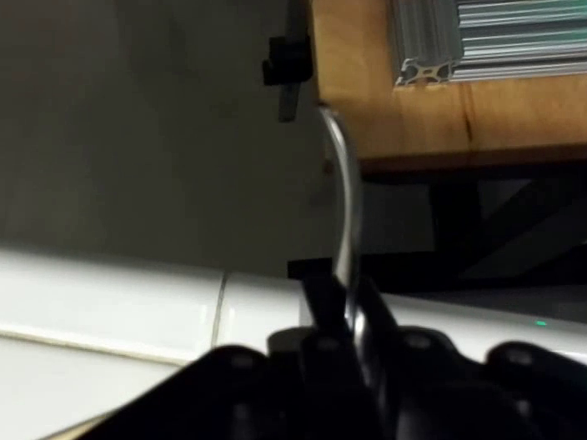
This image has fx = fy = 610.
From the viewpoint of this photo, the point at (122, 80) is 1252 millimeters away.
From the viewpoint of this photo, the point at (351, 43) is 426 millimeters away.
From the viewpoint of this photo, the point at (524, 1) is 412 millimeters away.
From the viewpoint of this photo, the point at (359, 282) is 166 millimeters away.
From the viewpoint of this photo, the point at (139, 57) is 1266 millimeters away.
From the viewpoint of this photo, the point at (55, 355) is 246 millimeters away.
